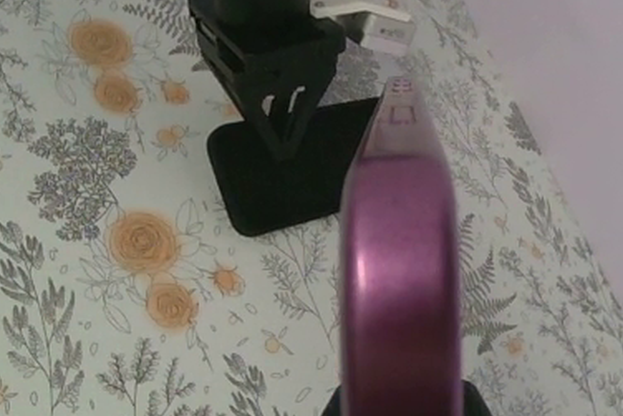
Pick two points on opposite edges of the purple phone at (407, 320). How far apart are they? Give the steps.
Actual size ≈ 1.0 cm
Opposite edges: (342, 322), (459, 320)
Apparent size = √((459 − 342)² + (322 − 320)²) = 117 px
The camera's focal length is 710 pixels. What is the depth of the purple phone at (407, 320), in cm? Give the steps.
Distance from the camera = focal length × actual size ÷ apparent size = 710 × 1.0 ÷ 117 = 6.1 cm
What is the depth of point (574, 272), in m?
0.615
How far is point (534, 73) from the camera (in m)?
0.676
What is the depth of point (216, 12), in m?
0.422
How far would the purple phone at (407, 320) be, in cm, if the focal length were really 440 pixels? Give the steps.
Distance from the camera = focal length × actual size ÷ apparent size = 440 × 1.0 ÷ 117 = 3.8 cm
